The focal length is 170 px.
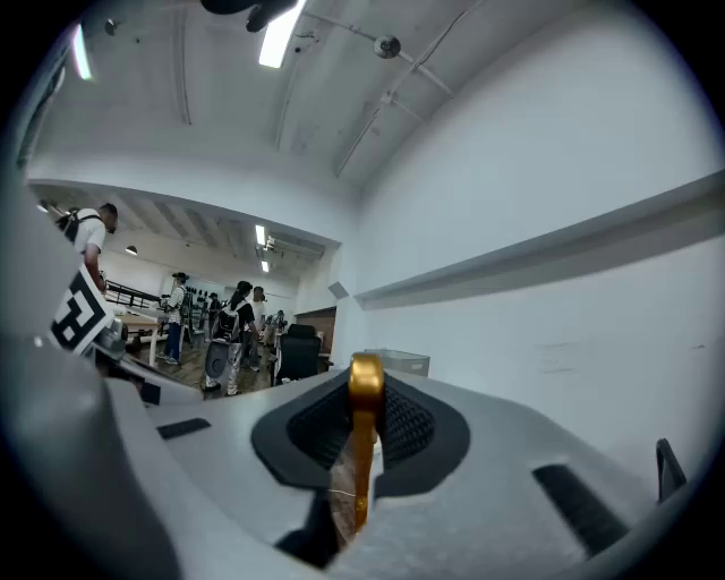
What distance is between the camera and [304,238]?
2043 millimetres

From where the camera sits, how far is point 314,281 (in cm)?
440.5

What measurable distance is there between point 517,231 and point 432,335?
0.758m

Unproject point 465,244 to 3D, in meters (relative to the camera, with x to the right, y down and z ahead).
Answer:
(0.509, -0.214, 0.780)

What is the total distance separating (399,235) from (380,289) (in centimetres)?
49.3

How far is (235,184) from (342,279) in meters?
1.708

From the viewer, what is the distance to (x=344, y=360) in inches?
66.37

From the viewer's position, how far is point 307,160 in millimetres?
1993

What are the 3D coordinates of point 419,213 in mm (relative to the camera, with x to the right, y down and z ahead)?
(396, -524, 1143)

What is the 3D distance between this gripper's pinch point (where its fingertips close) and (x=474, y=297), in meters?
0.947

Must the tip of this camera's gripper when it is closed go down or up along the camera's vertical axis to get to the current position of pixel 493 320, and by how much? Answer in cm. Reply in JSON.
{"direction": "down", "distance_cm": 11.4}

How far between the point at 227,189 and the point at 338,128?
4.857ft

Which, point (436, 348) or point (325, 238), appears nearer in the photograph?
point (436, 348)

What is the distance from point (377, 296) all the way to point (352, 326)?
0.437 m

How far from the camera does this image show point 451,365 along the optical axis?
0.862 metres

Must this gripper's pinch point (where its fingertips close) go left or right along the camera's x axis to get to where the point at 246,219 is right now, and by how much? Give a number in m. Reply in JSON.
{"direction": "left", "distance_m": 1.355}

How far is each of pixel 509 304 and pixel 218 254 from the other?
8522 millimetres

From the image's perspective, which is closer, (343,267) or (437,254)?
(437,254)

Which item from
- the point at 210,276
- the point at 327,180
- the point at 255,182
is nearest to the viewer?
the point at 255,182

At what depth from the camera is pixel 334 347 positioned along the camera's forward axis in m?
1.950

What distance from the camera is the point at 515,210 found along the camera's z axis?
56.0 cm

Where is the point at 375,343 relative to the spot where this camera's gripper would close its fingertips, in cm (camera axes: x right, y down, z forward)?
(11.1, 49.8, 147.3)

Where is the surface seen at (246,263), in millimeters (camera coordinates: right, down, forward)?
(-4874, -943, 6183)

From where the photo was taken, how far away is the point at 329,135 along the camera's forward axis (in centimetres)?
169.8

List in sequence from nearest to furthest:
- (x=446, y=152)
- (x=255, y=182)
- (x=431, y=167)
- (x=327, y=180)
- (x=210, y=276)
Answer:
(x=446, y=152), (x=431, y=167), (x=255, y=182), (x=327, y=180), (x=210, y=276)

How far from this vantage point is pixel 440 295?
1048mm

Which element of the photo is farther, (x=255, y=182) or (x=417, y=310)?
(x=255, y=182)
